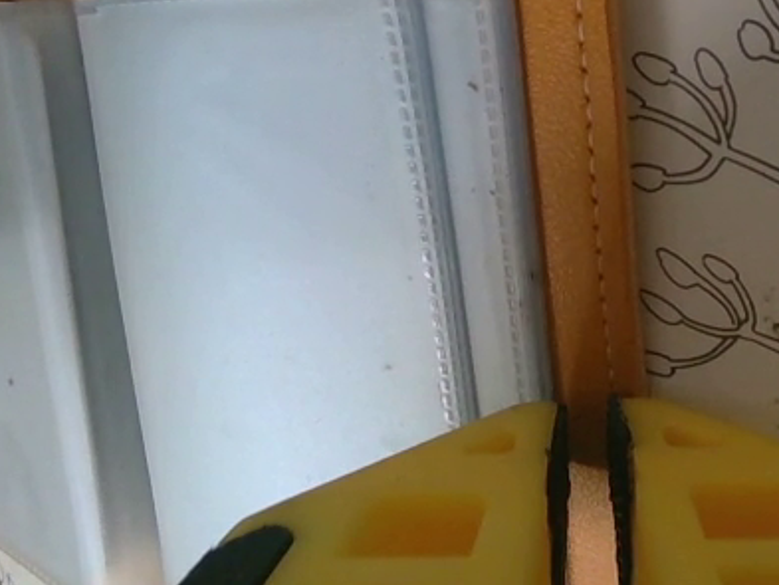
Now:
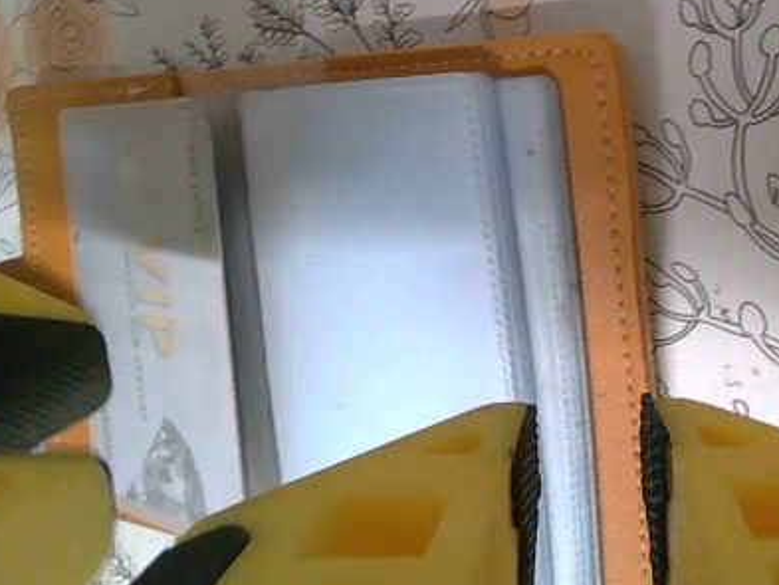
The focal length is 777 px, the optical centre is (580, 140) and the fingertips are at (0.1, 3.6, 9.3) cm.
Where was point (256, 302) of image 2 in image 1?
[112, 285]
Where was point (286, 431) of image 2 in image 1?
[160, 464]
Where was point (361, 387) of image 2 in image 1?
[257, 406]
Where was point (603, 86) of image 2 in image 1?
out of view
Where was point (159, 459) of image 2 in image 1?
out of view
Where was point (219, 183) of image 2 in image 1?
[52, 121]
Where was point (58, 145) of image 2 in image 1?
out of view
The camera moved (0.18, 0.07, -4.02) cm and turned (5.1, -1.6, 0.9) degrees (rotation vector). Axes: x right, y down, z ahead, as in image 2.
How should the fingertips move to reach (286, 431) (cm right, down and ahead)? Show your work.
In image 1: (160, 464)
Lens distortion: small
Without the rotation = (160, 464) rotated by (-5.1, 1.6, -0.9) degrees = (176, 550)
Disparity in y = 550 - 431 = 119 px
Pixels from centre = 550 - 140 = 410 px
Depth = (focal length × move down - pixels from centre × move ahead) / disparity = (777 × 0.07 - 410 × (-4.02)) / 119 = (54.39 - (-1648.2)) / 119 = 1702.59 / 119 = 14.3 cm
Right of the camera = (x - centre x) × depth / focal length = (286 - 580) × 14.3 / 777 = -5.4 cm
Down from the camera = (y - centre y) × depth / focal length = (431 - 140) × 14.3 / 777 = 5.4 cm
Offset = (right, down, depth) - fingertips = (-5.4, 5.4, 14.3) - (0.1, 3.6, 9.3) = (-5.5, 1.8, 5.0) cm
If I closed now, would that point be between the fingertips? no
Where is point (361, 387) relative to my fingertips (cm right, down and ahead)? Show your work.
In image 1: (257, 406)
Lens distortion: small
Without the rotation = (257, 406) rotated by (-5.1, 1.6, -0.9) degrees = (276, 487)
Disparity in y = 487 - 387 = 100 px
Pixels from centre = 487 - 140 = 347 px
Depth = (focal length × move down - pixels from centre × move ahead) / disparity = (777 × 0.07 - 347 × (-4.02)) / 100 = (54.39 - (-1394.94)) / 100 = 1449.33 / 100 = 14.5 cm
Right of the camera = (x - centre x) × depth / focal length = (361 - 580) × 14.5 / 777 = -4.1 cm
Down from the camera = (y - centre y) × depth / focal length = (387 - 140) × 14.5 / 777 = 4.6 cm
Offset = (right, down, depth) - fingertips = (-4.1, 4.6, 14.5) - (0.1, 3.6, 9.3) = (-4.2, 1.0, 5.2) cm
If I closed now, would that point be between the fingertips? no
